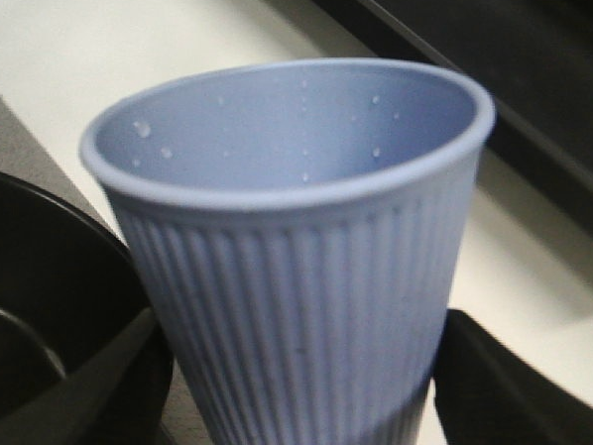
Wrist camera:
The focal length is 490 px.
The camera sees the spot at pixel (144, 28) at a depth of 450 millimetres.
Of the spot at pixel (565, 236) and the spot at pixel (78, 12), the one in front from the camera's view is the spot at pixel (565, 236).
The estimated distance from the spot at pixel (463, 305) to the spot at pixel (330, 88) is 298 millimetres.
The 3D distance between the spot at pixel (24, 356) and the spot at pixel (45, 414) comes to 242 millimetres.
